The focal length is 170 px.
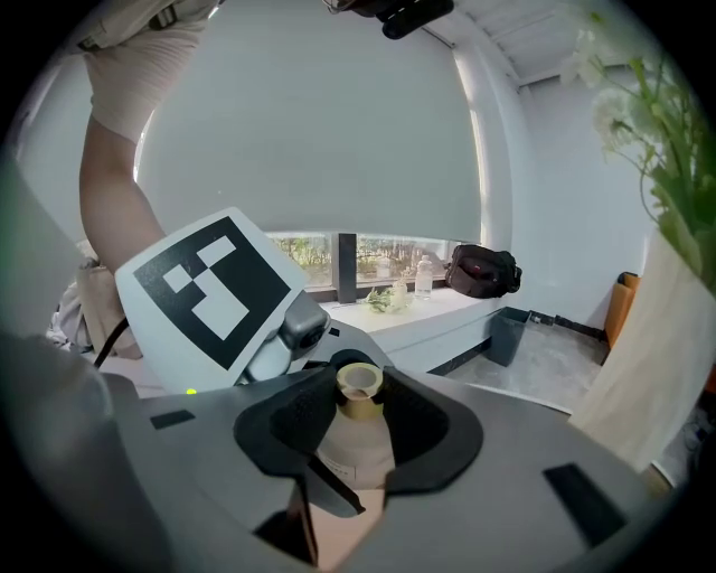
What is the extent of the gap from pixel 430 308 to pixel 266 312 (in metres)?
0.691

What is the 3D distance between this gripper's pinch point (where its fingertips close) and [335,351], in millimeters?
28

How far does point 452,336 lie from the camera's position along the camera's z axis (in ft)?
2.314

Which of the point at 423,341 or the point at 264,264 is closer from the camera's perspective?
the point at 264,264

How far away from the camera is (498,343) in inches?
32.28

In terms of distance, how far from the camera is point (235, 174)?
16.82 inches

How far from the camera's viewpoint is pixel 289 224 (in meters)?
0.539

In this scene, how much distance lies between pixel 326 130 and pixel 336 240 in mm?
441

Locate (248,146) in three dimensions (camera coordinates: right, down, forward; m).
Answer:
(-0.387, -0.473, 0.418)

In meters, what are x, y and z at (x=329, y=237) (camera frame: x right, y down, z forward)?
(-0.154, -0.221, 0.789)

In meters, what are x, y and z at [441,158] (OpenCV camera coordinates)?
(0.431, -0.677, 0.738)

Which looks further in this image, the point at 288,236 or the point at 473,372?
the point at 473,372

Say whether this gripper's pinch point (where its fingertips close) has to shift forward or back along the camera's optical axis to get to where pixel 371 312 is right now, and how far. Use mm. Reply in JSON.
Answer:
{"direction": "forward", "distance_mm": 520}

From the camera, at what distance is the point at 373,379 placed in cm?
9.6

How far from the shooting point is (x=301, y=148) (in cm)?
49.3

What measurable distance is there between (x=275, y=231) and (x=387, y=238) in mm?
615

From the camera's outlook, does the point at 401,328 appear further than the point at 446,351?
No

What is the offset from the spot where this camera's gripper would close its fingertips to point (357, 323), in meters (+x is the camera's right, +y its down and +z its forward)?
(-0.006, 0.077, 0.427)

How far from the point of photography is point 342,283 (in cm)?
71.3

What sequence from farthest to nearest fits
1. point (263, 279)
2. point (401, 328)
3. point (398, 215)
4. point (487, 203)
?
point (487, 203) → point (398, 215) → point (401, 328) → point (263, 279)

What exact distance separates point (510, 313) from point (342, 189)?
4.083 ft

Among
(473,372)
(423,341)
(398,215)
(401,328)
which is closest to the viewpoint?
(401,328)

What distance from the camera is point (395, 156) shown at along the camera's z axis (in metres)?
0.638

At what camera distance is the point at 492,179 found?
33.14 inches

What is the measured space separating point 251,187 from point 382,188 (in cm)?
49.6

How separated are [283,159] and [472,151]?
1.160 meters

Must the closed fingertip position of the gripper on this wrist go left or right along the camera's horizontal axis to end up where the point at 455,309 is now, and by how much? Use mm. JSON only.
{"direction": "right", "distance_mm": 410}
